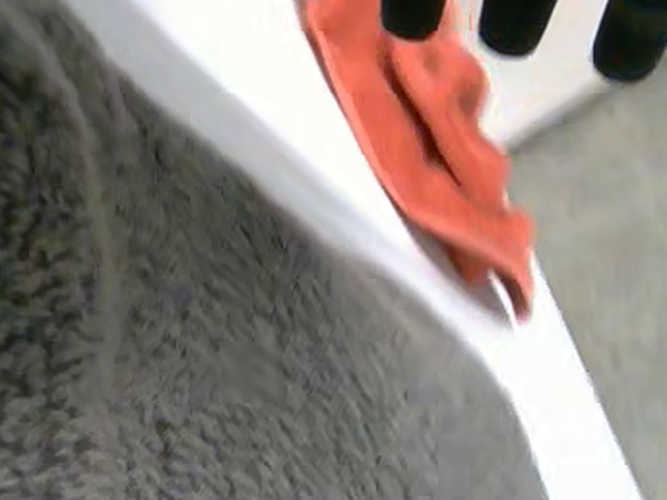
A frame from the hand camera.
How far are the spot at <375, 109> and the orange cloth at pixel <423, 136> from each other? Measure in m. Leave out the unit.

0.038

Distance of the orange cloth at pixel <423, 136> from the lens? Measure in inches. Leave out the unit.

20.1

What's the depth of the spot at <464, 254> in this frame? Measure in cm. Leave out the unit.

49.0

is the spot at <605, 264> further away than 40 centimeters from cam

yes

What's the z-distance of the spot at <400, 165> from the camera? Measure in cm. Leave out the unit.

48.7

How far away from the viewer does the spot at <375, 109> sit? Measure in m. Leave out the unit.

0.499

